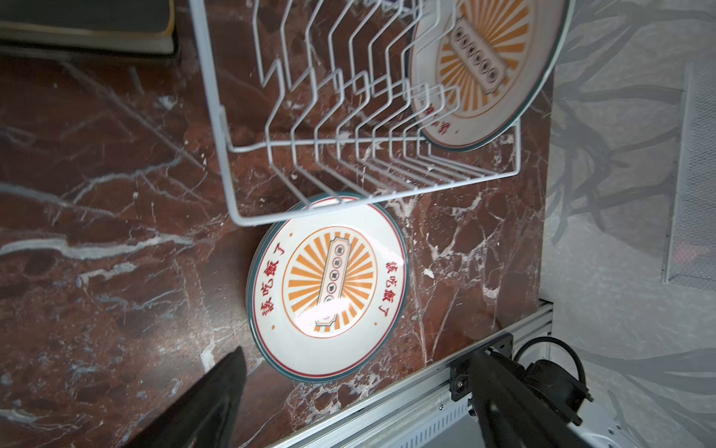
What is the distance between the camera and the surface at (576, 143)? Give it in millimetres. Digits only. 619
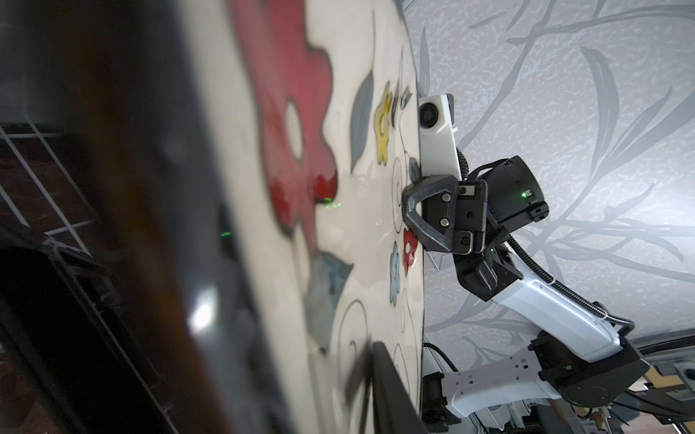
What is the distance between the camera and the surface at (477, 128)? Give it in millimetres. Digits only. 645
